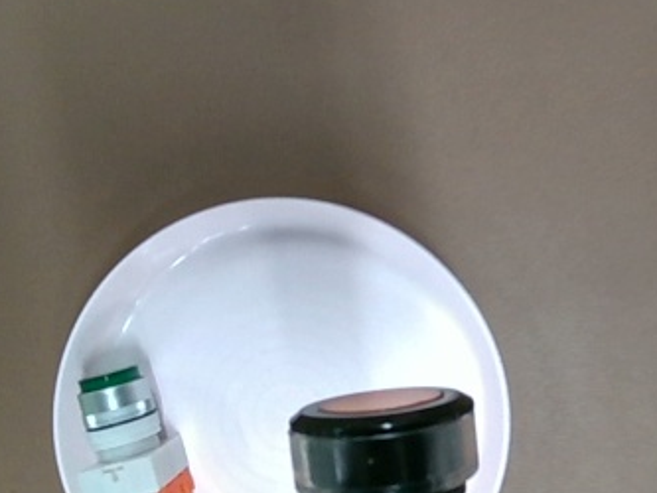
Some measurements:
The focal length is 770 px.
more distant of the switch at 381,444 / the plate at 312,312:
The plate
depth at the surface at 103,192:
34.1 cm
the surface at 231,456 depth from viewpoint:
32.7 cm
